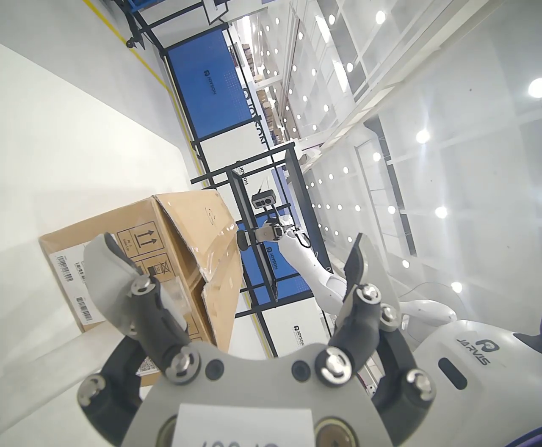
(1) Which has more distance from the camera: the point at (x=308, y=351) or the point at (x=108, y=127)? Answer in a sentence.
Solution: Of the point at (x=108, y=127) and the point at (x=308, y=351), the more distant from the viewpoint is the point at (x=108, y=127).
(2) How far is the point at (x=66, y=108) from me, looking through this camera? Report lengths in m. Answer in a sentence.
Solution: In this image, the depth of the point at (x=66, y=108) is roughly 0.32 meters.
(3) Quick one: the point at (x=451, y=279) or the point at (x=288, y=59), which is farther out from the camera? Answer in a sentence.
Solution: Of the two, the point at (x=288, y=59) and the point at (x=451, y=279), the farther is the point at (x=288, y=59).
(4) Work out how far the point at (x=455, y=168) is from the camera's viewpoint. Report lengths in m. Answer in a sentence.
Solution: Judging by eye, the point at (x=455, y=168) is 3.44 meters from the camera.
